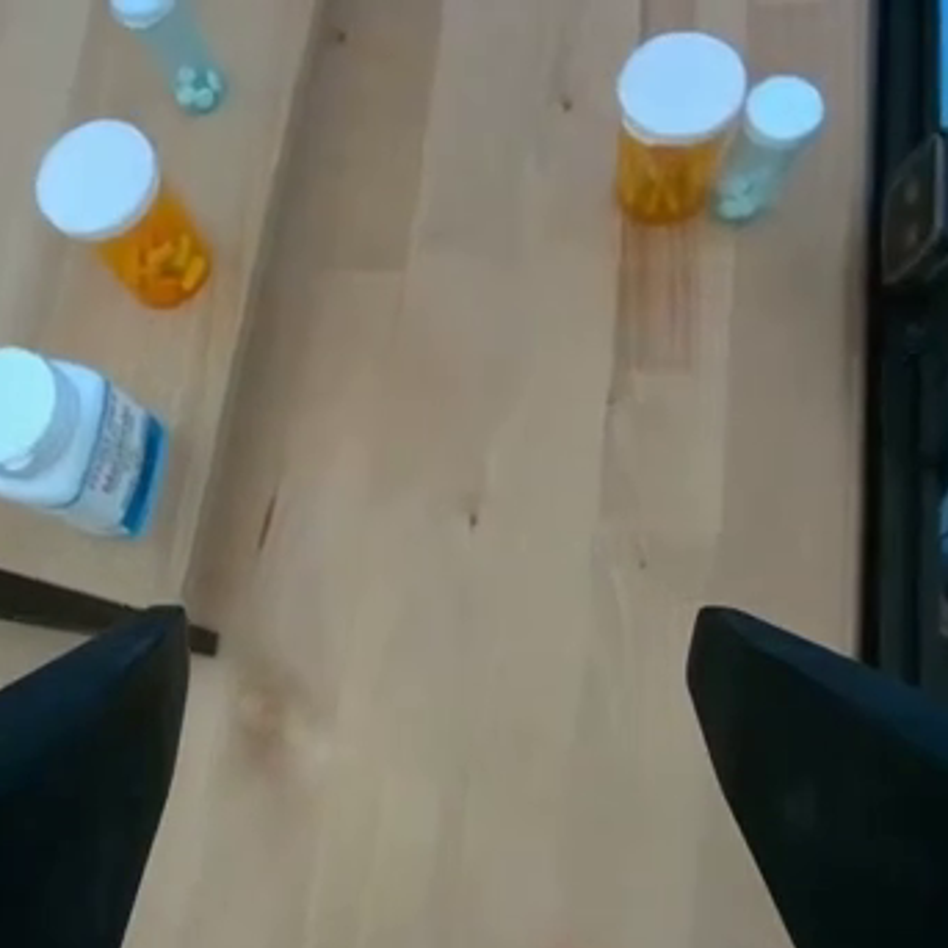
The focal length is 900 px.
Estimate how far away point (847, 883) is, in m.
0.08
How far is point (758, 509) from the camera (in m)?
0.35
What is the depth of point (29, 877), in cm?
7.0
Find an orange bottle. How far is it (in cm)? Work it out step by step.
Position in the image: (109, 203)
Edges: (70, 131), (169, 306)
Apparent span = √((169 − 70)² + (306 − 131)²) = 201 px
Real span ≈ 7.5 cm
Depth = focal length × real span / apparent span = 900 × 7.5 / 201 = 33.6 cm
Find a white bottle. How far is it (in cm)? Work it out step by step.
Position in the image: (64, 443)
Edges: (29, 505), (84, 369)
Apparent span = √((84 − 29)² + (505 − 369)²) = 147 px
Real span ≈ 4.9 cm
Depth = focal length × real span / apparent span = 900 × 4.9 / 147 = 30.0 cm
